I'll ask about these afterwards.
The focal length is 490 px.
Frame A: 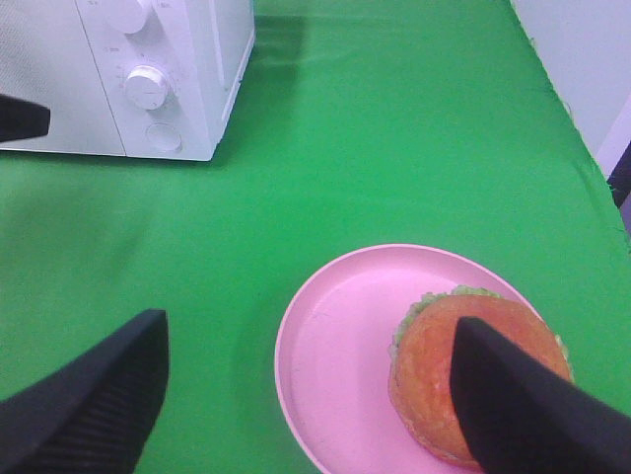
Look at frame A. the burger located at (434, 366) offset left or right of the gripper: right 3 inches
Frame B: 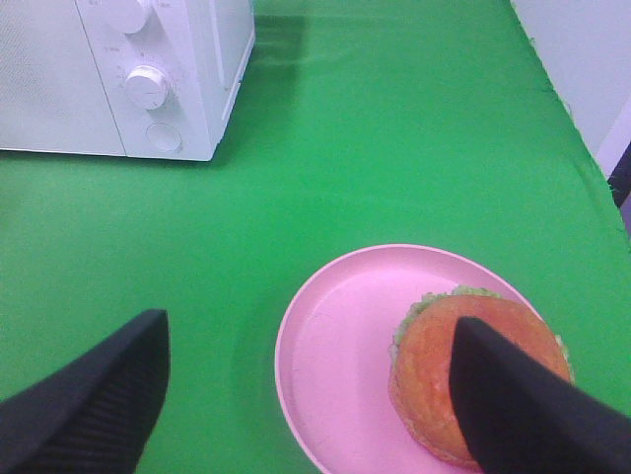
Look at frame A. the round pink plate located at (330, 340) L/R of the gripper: right
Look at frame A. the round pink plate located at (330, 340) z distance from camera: 15 inches
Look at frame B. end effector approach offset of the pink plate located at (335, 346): 8 inches
